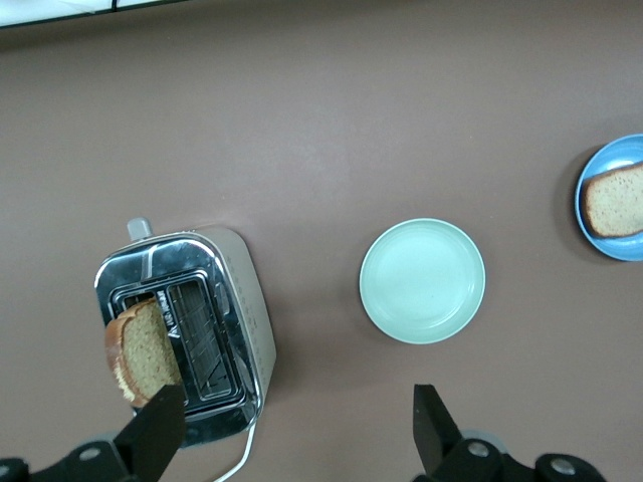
What's the depth to pixel [13, 133]? Tell me briefly.
The estimated depth of pixel [13, 133] from the camera is 23.2 inches.
What depth does the camera see pixel [46, 447] at? Tell me briefly.
Seen from the camera, pixel [46, 447] lies at a depth of 25.0 inches.
Tell me if pixel [523, 314] is nearer to the camera than 20 inches.
No
